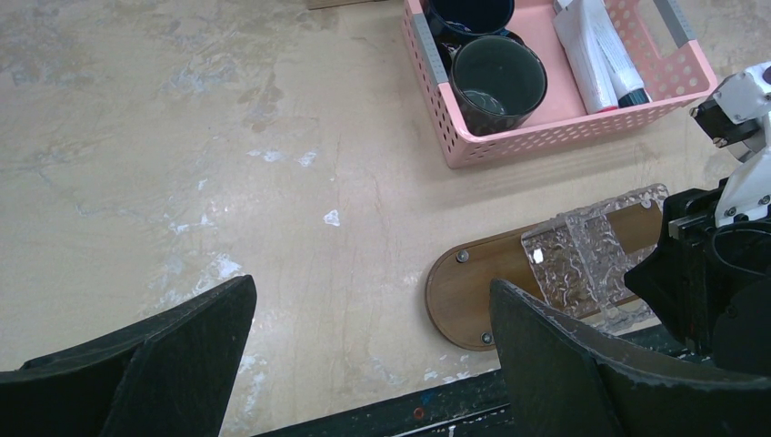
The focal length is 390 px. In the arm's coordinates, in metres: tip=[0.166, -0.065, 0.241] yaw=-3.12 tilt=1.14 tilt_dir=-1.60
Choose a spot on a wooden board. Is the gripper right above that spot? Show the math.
Wooden board: at (458, 279)
Where the gripper would land: (354, 317)
Offset right in the image ≈ 0.096 m
Offset up in the image ≈ 0.034 m
Image right, in the arm's axes = (cos(yaw), sin(yaw)) = (cos(-3.12), sin(-3.12)) = (-1.000, -0.022)
Image up, in the arm's axes = (-sin(yaw), cos(yaw)) = (0.022, -1.000)
Move = offset right · image right + offset up · image up = 0.096 · (-1.000, -0.022) + 0.034 · (0.022, -1.000) = (-0.095, -0.036) m
New position = tip + move = (0.166, -0.065) + (-0.095, -0.036) = (0.071, -0.101) m
Distance to move = √((-0.095)² + (-0.036)²) = 0.102 m
Lined up (within 0.02 m)? 0.102 ≥ 0.02, so no
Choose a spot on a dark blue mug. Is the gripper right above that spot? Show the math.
Dark blue mug: at (461, 20)
Where the gripper would land: (354, 317)
Offset right in the image ≈ 0.093 m
Offset up in the image ≈ 0.276 m
Image right, in the arm's axes = (cos(yaw), sin(yaw)) = (cos(-3.12), sin(-3.12)) = (-1.000, -0.022)
Image up, in the arm's axes = (-sin(yaw), cos(yaw)) = (0.022, -1.000)
Move = offset right · image right + offset up · image up = 0.093 · (-1.000, -0.022) + 0.276 · (0.022, -1.000) = (-0.087, -0.278) m
New position = tip + move = (0.166, -0.065) + (-0.087, -0.278) = (0.079, -0.343) m
Distance to move = √((-0.087)² + (-0.278)²) = 0.291 m
Lined up (within 0.02 m)? 0.291 ≥ 0.02, so no
